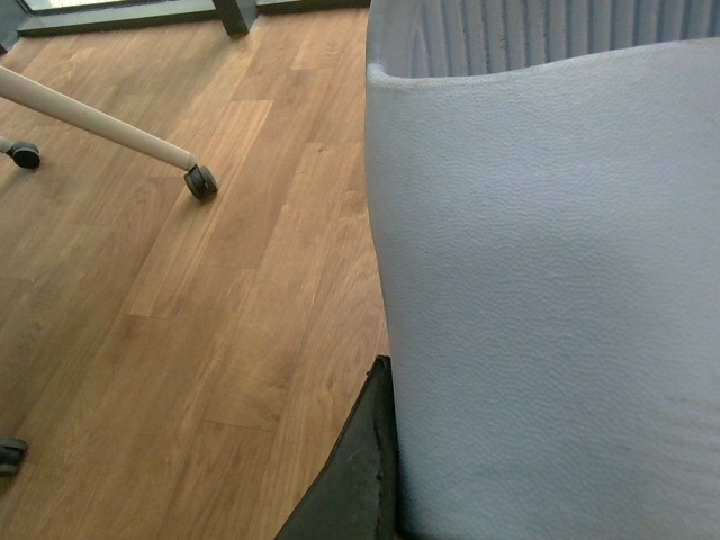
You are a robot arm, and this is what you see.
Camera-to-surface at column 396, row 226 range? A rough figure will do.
Around 69 mm.

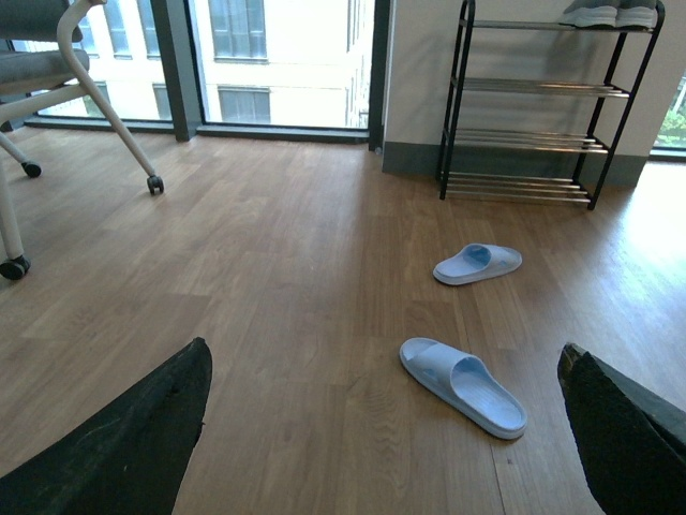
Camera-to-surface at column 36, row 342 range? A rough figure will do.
Around 792 mm.

